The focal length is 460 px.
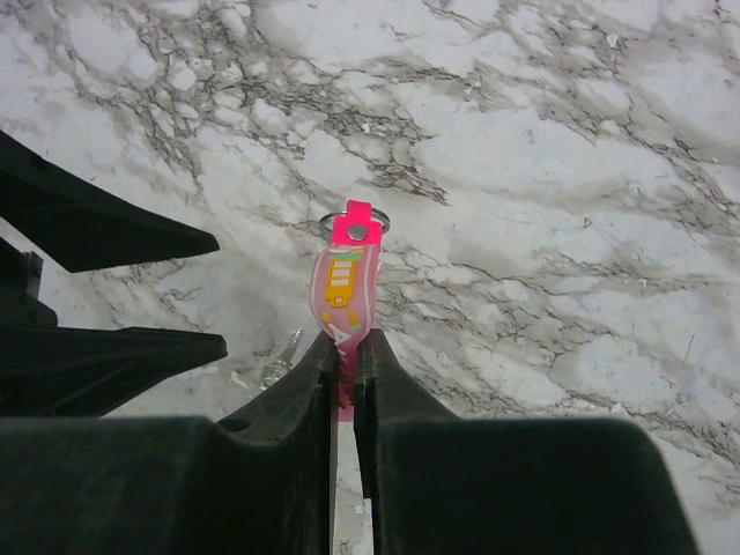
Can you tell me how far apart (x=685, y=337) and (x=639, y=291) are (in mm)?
42

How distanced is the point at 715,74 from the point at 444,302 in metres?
0.269

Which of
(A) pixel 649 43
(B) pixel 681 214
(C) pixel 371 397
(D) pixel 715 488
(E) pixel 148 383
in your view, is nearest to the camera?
(C) pixel 371 397

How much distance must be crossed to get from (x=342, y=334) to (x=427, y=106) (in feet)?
0.947

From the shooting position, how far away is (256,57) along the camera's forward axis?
39.2 centimetres

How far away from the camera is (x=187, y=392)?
1.152 feet

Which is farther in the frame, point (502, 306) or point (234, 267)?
point (234, 267)

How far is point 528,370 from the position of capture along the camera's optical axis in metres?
0.323

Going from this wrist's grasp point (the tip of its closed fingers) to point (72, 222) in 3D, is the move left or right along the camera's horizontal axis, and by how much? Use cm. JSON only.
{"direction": "left", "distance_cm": 12.3}

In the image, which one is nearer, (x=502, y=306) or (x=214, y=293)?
(x=502, y=306)

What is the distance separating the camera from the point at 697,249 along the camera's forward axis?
322 millimetres

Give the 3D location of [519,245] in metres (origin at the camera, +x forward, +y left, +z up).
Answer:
(0.338, -0.110, 0.025)

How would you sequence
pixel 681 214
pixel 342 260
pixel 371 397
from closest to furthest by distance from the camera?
pixel 371 397 < pixel 342 260 < pixel 681 214

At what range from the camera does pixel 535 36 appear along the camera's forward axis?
14.30 inches

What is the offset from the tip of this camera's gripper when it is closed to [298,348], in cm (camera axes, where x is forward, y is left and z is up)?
(19.7, 4.9, -3.4)

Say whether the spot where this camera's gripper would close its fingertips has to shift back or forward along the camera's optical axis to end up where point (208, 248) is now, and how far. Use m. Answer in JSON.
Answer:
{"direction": "forward", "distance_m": 0.081}

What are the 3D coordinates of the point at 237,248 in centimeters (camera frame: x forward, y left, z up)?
(36.5, 10.8, 2.5)

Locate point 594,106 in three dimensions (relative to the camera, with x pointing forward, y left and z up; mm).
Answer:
(348, -172, 133)

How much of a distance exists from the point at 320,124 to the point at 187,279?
16.6 centimetres

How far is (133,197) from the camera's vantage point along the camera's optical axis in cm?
38.5

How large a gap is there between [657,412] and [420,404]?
11.80 inches

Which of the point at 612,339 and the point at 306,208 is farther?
the point at 306,208

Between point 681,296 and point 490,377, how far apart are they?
5.75 inches

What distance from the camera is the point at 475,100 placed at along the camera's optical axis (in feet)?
1.184

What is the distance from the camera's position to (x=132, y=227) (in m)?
0.205

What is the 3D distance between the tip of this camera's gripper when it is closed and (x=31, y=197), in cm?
14.2

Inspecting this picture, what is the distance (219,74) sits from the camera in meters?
0.393
